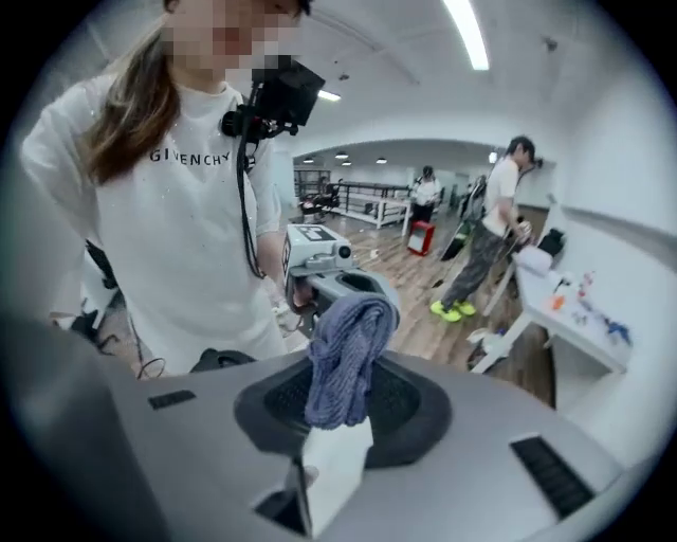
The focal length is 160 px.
The estimated depth of pixel <479, 313> from the camera is 1.6 meters.
From where the picture was taken, pixel <426, 314> is about 1.6 meters away.
Along the camera's viewing axis, pixel <453, 344> is 1.3 meters out.
Judging by eye, pixel <335, 187> is 4.5 meters from the camera.
Seen from the camera, pixel <409, 274> lies at a depth of 2.3 meters.
Taking depth into account, pixel <422, 226> and pixel <409, 274> are 1.0 meters apart.
The estimated distance from pixel <479, 313> to pixel <453, 344> is 0.7 meters.
From where the picture was taken, pixel <385, 247> is about 3.0 meters away.
